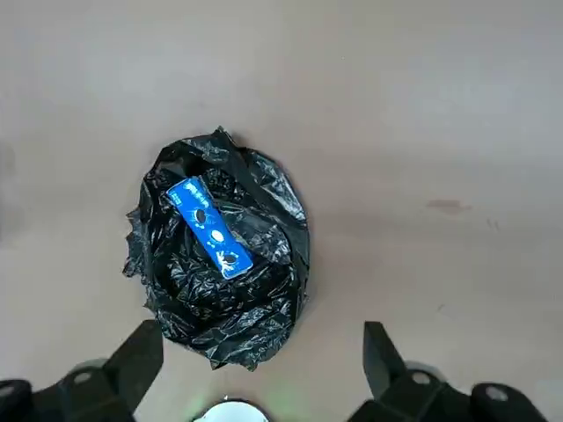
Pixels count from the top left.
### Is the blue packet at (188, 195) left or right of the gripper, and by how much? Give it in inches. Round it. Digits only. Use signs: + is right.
-6

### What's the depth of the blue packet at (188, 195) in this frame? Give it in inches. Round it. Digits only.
21

